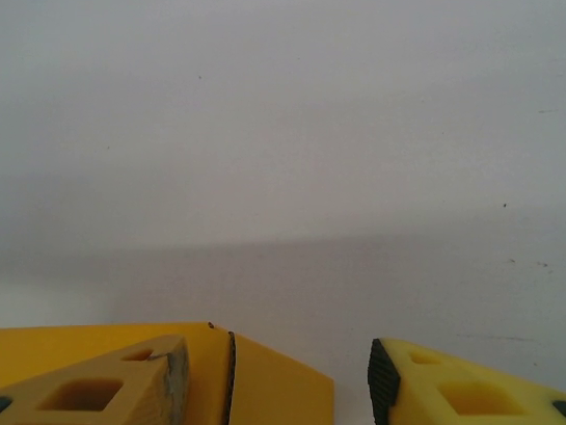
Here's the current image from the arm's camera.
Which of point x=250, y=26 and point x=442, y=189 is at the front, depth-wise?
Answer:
Point x=442, y=189
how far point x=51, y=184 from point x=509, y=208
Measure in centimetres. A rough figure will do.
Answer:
~32 cm
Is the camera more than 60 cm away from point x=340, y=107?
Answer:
No
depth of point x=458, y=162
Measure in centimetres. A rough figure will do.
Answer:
~21 cm
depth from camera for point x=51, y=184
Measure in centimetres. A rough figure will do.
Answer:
~32 cm
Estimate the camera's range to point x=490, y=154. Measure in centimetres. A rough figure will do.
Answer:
~21 cm
